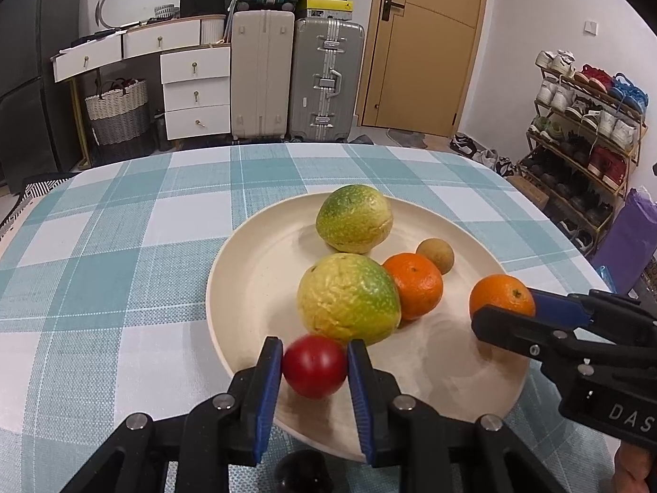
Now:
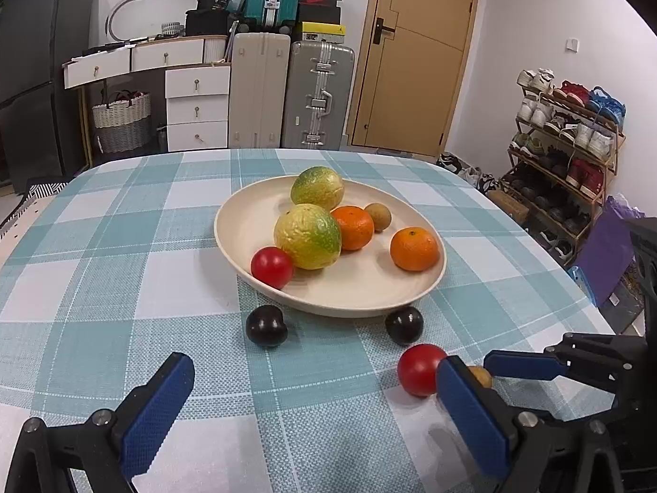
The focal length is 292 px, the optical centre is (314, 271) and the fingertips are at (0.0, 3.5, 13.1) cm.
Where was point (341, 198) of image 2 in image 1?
[389, 230]
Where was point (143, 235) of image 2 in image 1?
[115, 294]
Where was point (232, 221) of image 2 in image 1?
[235, 278]
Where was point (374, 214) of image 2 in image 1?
[435, 257]
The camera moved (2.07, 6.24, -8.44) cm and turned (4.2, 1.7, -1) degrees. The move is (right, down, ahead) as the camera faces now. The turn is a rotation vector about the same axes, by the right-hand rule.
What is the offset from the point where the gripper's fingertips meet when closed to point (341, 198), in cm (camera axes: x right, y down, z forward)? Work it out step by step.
Match in image 1: (389, 230)
Lens distortion: small
Without the rotation = (389, 230) rotated by (-4.2, -1.7, 1) degrees = (380, 253)
Shift in y = 253 - 198 = 55 px
Pixels from centre = 253 - 271 = -18 px
Depth = (focal length × move down - pixels from centre × move ahead) / shift = (292 × 6.24 - (-18) × (-8.44)) / 55 = (1822.08 - 151.92) / 55 = 1670.16 / 55 = 30.4 cm
Right of the camera ≈ 2.9 cm
Down from the camera ≈ -7.9 cm
From the fingertips = (right, down, depth) - fingertips = (2.9, -7.9, 30.4) - (0.0, 3.5, 13.1) = (2.9, -11.4, 17.3) cm
Between the fingers? no
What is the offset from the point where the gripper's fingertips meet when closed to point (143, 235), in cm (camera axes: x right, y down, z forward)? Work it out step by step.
Match in image 1: (115, 294)
Lens distortion: too large to triangulate
Estimated depth ≈ 25.0 cm
Right of the camera ≈ -16.8 cm
Down from the camera ≈ -3.6 cm
From the fingertips = (right, down, depth) - fingertips = (-16.8, -3.6, 25.0) - (0.0, 3.5, 13.1) = (-16.8, -7.1, 11.9) cm
Between the fingers? no
